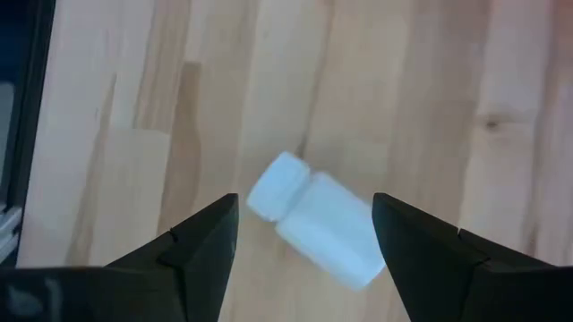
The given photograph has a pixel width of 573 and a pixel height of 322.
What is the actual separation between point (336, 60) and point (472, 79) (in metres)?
0.077

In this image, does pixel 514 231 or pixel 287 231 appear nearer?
pixel 287 231

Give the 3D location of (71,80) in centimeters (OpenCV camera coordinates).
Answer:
(-14.3, -5.3, 19.4)

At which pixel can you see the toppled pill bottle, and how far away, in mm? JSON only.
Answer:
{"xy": [315, 230], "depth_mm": 134}

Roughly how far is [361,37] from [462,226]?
12.3 centimetres

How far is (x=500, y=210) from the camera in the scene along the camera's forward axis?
0.159 metres

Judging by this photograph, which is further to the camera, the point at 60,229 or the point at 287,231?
the point at 60,229

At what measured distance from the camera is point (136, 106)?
187mm

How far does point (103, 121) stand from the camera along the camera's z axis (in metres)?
0.190

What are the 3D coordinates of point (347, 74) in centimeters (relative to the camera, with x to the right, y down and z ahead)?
(3.7, -5.0, 17.1)

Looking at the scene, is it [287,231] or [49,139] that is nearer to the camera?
[287,231]

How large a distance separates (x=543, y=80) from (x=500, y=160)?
0.050 meters

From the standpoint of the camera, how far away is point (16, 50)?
199mm

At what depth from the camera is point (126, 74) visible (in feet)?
0.619

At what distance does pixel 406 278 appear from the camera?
0.084 meters

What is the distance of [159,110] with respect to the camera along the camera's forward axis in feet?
0.608

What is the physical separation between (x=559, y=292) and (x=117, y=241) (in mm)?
210

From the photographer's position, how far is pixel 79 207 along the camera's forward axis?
191 millimetres
